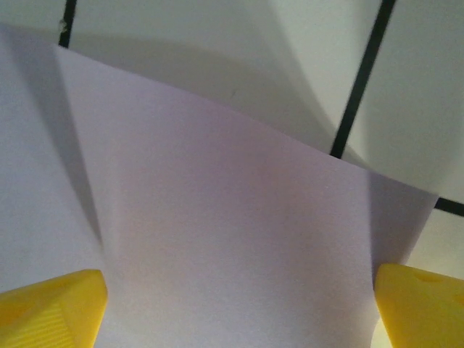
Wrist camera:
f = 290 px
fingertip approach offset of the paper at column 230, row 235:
1.2cm
